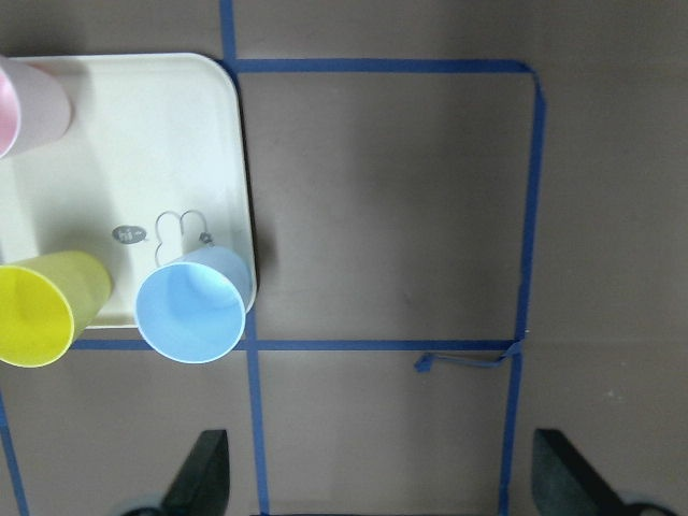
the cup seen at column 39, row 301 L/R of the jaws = left
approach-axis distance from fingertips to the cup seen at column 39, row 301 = 0.239 metres
